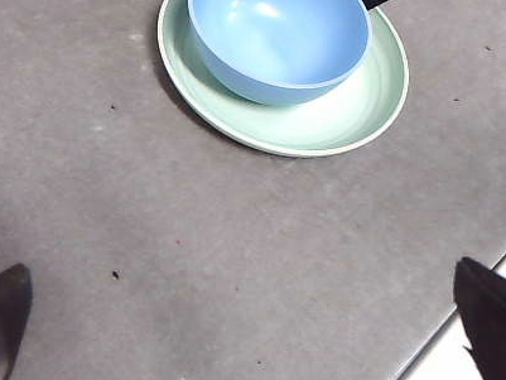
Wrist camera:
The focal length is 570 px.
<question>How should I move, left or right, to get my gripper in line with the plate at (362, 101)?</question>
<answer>right</answer>
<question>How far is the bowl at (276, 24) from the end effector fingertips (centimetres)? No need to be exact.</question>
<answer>37</answer>
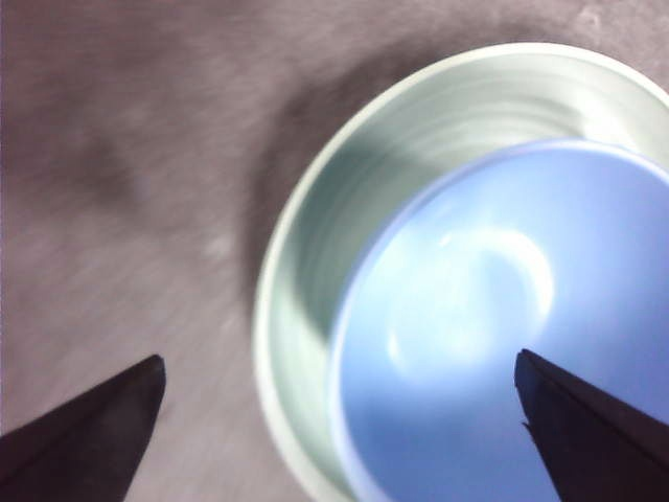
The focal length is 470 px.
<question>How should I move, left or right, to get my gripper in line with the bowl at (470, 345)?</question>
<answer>right</answer>
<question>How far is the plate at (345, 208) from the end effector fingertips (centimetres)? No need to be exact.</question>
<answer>8</answer>
